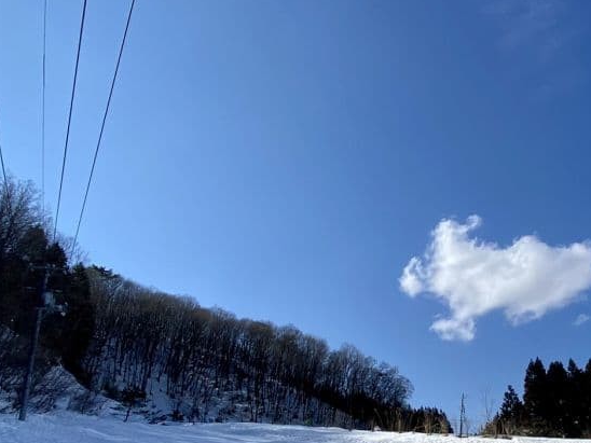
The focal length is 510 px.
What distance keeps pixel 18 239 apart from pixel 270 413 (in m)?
39.9

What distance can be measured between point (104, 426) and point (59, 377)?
57.1 ft

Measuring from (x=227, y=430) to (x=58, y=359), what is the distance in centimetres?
1881

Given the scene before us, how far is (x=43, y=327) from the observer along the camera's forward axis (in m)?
38.1

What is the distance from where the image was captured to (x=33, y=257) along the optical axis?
116 feet

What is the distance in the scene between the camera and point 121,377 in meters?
60.4

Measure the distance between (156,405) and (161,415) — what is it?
16.2 feet

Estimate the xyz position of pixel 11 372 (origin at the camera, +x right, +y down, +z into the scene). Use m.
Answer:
(-15.76, 9.21, 31.87)

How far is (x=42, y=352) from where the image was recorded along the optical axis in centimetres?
3368

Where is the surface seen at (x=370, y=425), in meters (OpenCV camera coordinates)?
(10.24, 27.81, 63.95)

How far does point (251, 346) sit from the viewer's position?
244 feet

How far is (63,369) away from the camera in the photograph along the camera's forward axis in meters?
44.0

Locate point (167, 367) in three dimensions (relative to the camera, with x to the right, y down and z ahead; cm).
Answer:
(-1517, 1893, 6533)

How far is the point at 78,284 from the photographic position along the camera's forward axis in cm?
4777

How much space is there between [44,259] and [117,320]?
32.2m

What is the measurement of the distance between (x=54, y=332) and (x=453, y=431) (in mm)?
29953

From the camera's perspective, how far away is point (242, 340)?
74775 millimetres

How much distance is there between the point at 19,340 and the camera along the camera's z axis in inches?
1320
